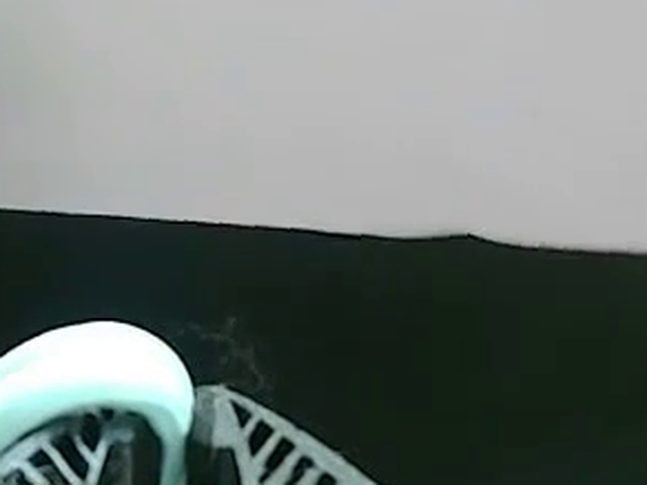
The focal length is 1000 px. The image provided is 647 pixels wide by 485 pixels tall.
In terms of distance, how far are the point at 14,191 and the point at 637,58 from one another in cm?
30.6

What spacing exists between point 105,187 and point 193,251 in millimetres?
70

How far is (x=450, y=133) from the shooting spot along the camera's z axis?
47.7 centimetres

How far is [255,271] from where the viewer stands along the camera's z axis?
0.546m

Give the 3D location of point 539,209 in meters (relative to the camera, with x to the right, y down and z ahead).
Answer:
(0.108, -0.017, 0.515)

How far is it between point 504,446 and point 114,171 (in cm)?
23.4

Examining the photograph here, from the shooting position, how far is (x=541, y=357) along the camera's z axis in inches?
20.77

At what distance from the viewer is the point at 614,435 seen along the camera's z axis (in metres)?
0.498

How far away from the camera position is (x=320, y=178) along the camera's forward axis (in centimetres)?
49.8

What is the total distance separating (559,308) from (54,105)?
0.944 feet

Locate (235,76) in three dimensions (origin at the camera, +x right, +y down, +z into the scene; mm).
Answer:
(-40, -75, 452)

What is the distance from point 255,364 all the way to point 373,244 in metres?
0.103

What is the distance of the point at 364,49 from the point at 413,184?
8.8 centimetres

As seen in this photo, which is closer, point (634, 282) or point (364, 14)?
point (364, 14)

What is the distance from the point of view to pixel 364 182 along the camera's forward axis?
501 millimetres

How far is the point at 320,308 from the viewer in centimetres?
53.2

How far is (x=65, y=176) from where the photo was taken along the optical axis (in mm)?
500

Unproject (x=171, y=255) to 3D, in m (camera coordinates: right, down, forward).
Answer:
(-0.084, 0.007, 0.550)

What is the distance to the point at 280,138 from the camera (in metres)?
0.479
